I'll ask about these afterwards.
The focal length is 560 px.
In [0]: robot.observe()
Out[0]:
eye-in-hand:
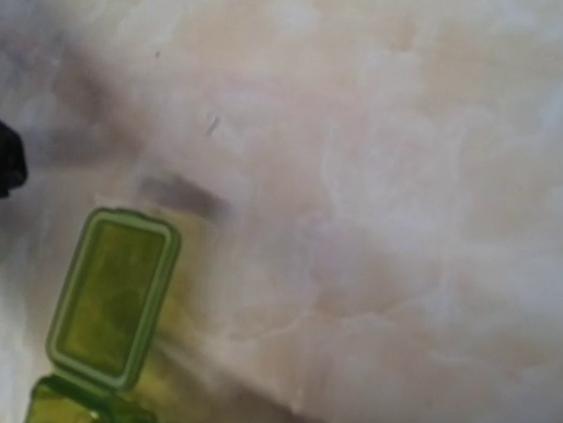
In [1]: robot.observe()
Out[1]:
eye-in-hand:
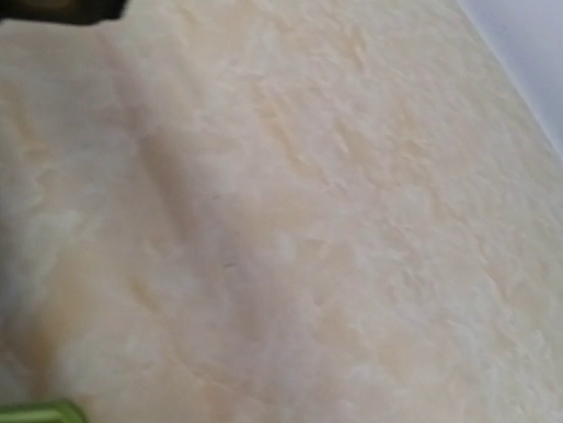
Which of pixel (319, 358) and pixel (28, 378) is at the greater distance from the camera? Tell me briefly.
For pixel (319, 358) versus pixel (28, 378), the deeper object is pixel (319, 358).
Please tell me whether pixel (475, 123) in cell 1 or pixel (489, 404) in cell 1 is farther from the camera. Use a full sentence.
Of pixel (475, 123) in cell 1 and pixel (489, 404) in cell 1, the more distant from the viewpoint is pixel (475, 123) in cell 1.
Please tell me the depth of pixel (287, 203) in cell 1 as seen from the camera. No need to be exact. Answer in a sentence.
The distance between the camera and pixel (287, 203) in cell 1 comes out to 31 centimeters.
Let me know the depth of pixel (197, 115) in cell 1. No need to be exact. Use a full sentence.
The range from the camera to pixel (197, 115) in cell 1 is 30 centimeters.
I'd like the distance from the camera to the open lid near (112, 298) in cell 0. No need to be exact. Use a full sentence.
The depth of the open lid near (112, 298) in cell 0 is 13 centimeters.
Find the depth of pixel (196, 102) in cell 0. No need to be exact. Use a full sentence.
The distance from the camera to pixel (196, 102) in cell 0 is 15 centimeters.
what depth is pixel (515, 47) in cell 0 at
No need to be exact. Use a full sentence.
In camera coordinates, pixel (515, 47) in cell 0 has a depth of 12 centimeters.
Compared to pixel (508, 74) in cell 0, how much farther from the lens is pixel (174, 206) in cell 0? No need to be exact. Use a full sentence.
With pixel (508, 74) in cell 0 set to zero depth, pixel (174, 206) in cell 0 sits at 3 centimeters.
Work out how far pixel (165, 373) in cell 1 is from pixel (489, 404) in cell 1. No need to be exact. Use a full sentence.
As the crow flies, pixel (165, 373) in cell 1 to pixel (489, 404) in cell 1 is 21 centimeters.
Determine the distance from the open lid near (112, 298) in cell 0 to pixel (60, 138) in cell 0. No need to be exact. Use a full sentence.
Measured in 3D, the distance from the open lid near (112, 298) in cell 0 to pixel (60, 138) in cell 0 is 7 centimeters.
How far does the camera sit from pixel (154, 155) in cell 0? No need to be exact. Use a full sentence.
Pixel (154, 155) in cell 0 lies at roughly 16 centimeters from the camera.
